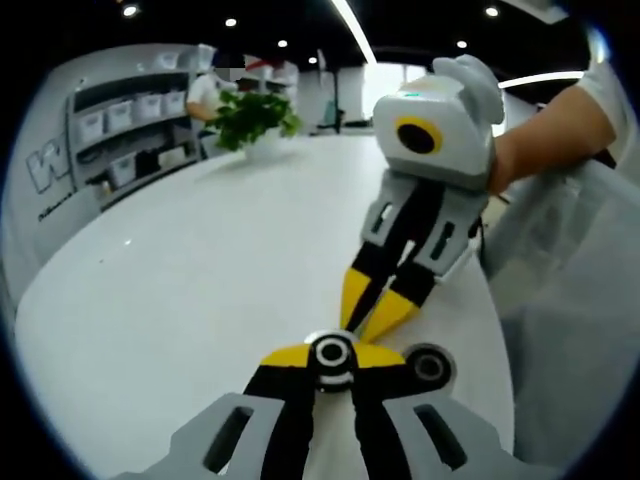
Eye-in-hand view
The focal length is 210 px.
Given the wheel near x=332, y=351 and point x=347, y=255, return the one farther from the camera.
Point x=347, y=255.

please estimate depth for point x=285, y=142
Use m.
1.309 m.

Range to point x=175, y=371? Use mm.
113 mm.

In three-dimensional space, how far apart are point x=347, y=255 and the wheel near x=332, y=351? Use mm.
132 mm.

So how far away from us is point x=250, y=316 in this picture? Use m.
0.167 m.

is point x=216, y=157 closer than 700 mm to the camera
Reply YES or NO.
NO.

